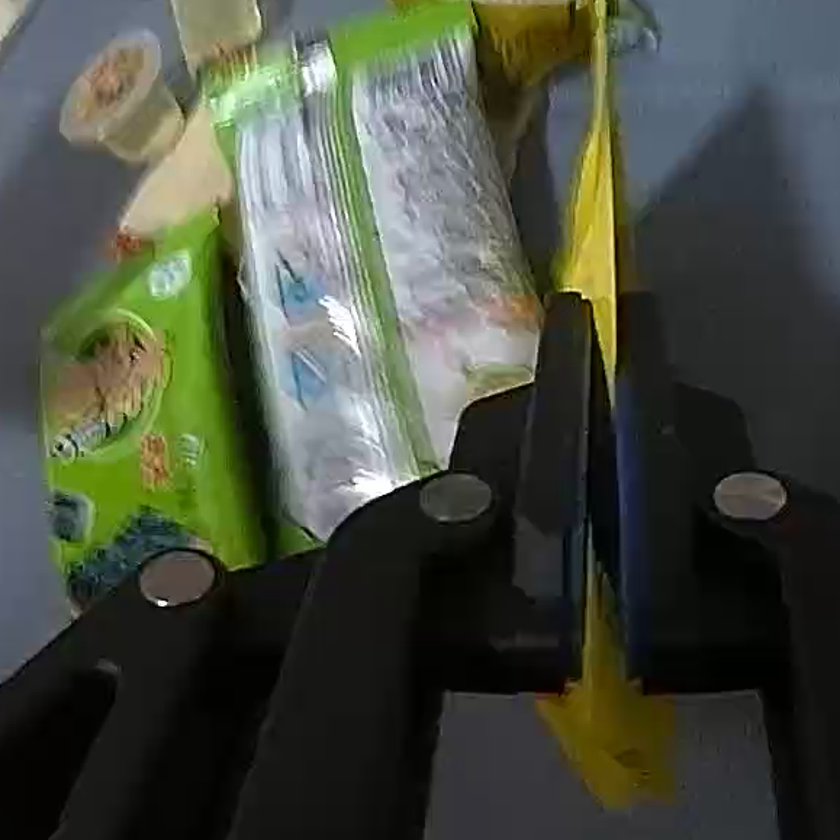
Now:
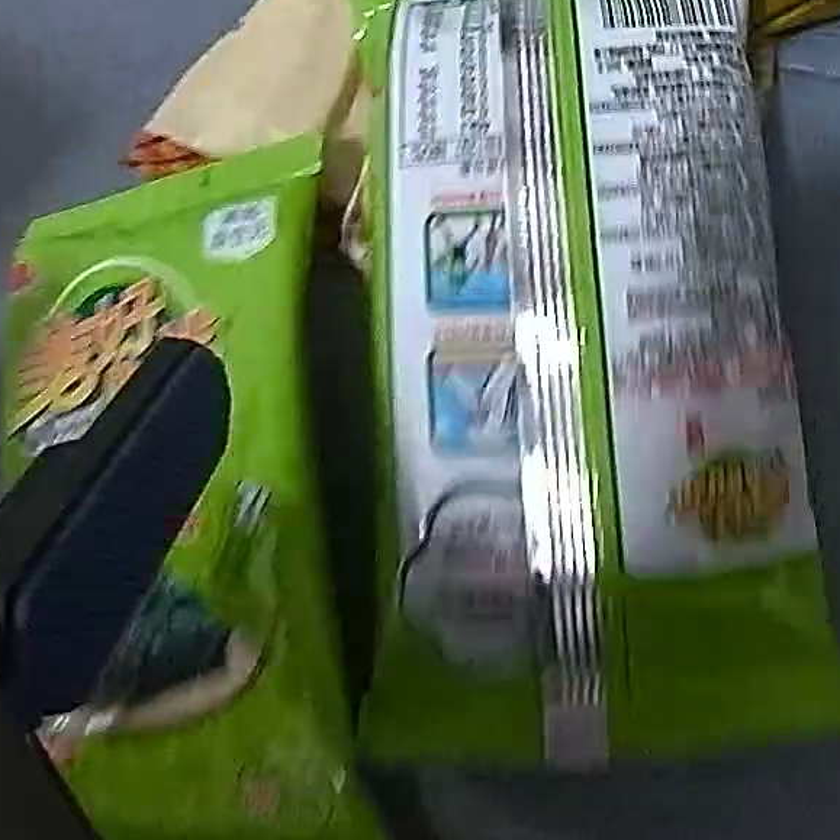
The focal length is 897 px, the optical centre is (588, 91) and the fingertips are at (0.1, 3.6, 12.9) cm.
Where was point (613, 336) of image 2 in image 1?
[401, 309]
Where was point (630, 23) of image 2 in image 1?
[388, 98]
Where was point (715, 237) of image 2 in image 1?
[459, 229]
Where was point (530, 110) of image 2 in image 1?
[327, 171]
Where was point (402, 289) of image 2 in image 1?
[264, 303]
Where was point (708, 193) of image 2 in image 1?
[450, 201]
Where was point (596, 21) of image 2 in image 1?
[366, 101]
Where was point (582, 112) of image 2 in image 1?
[361, 165]
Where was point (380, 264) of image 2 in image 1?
[251, 290]
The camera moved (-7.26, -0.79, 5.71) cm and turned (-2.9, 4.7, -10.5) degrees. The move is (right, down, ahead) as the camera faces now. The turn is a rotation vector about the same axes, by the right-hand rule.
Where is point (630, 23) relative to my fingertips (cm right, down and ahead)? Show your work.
Match in image 1: (388, 98)
Lens distortion: small
Without the rotation = (388, 98) rotated by (2.9, -4.7, 10.5) degrees = (315, 8)
Shift in x = 315 - 630 = -315 px
Pixels from centre = 315 - 588 = -273 px
Depth = (focal length · move right - pixels from centre · move ahead) / shift = (897 · (-7.26) - (-273) · 5.71) / (-315) = (-6512.22 - (-1558.83)) / (-315) = -4953.39 / (-315) = 15.7 cm
Right of the camera = (x - centre x) · depth / focal length = (630 - 588) · 15.7 / 897 = 0.7 cm
Down from the camera = (y - centre y) · depth / focal length = (23 - 91) · 15.7 / 897 = -1.2 cm
From the fingertips = (right, down, depth) - fingertips = (0.7, -1.2, 15.7) - (0.1, 3.6, 12.9) = (0.6, -4.8, 2.8) cm
Would the fingertips close on that exact spot? no
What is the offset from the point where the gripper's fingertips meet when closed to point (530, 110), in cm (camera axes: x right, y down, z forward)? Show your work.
Match in image 1: (327, 171)
Lens distortion: small
Without the rotation = (327, 171) rotated by (2.9, -4.7, 10.5) degrees = (240, 70)
Shift in x = 240 - 530 = -290 px
Pixels from centre = 240 - 588 = -348 px
Depth = (focal length · move right - pixels from centre · move ahead) / shift = (897 · (-7.26) - (-348) · 5.71) / (-290) = (-6512.22 - (-1987.08)) / (-290) = -4525.14 / (-290) = 15.6 cm
Right of the camera = (x - centre x) · depth / focal length = (530 - 588) · 15.6 / 897 = -1.0 cm
Down from the camera = (y - centre y) · depth / focal length = (110 - 91) · 15.6 / 897 = 0.3 cm
From the fingertips = (right, down, depth) - fingertips = (-1.0, 0.3, 15.6) - (0.1, 3.6, 12.9) = (-1.1, -3.3, 2.7) cm
Would the fingertips close on that exact spot? no
